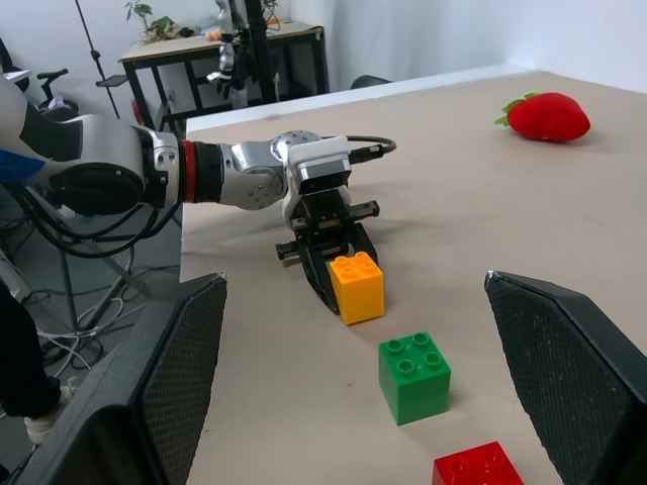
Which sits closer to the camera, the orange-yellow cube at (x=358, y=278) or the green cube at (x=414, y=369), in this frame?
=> the green cube
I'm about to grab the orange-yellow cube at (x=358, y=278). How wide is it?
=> 3.3cm
